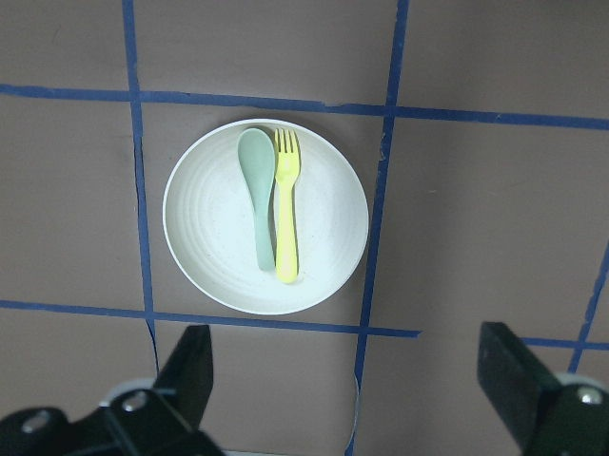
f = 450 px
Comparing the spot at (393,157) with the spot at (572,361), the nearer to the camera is the spot at (393,157).
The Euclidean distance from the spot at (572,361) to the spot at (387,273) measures 23.5 cm.
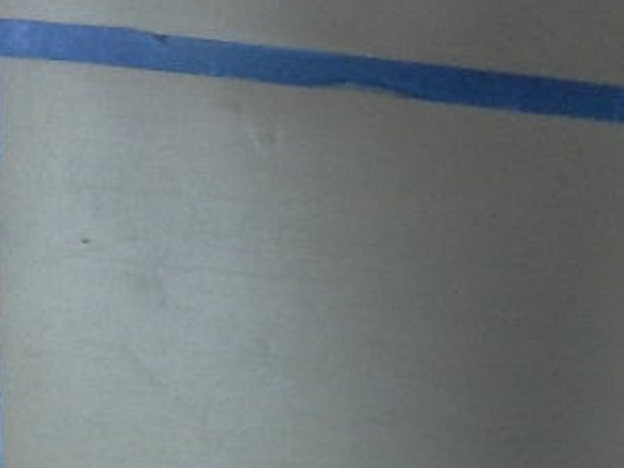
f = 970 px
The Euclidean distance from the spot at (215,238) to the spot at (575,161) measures 10.2 cm.
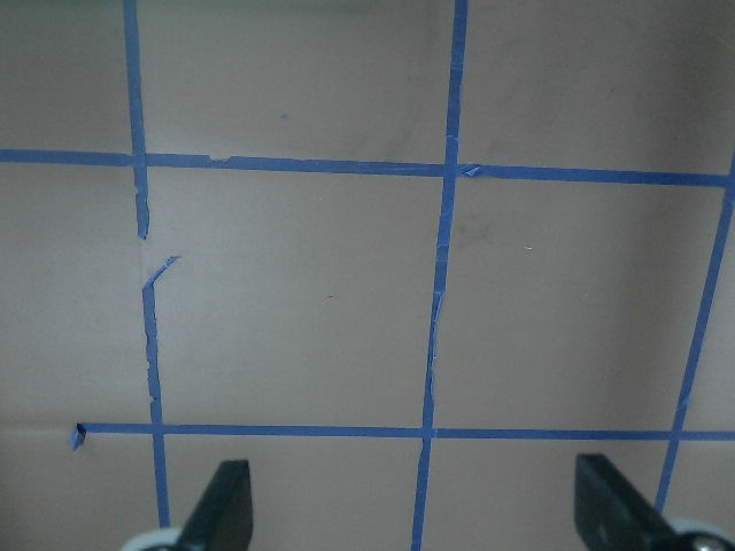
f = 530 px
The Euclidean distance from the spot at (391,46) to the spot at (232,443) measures 36.6 cm.
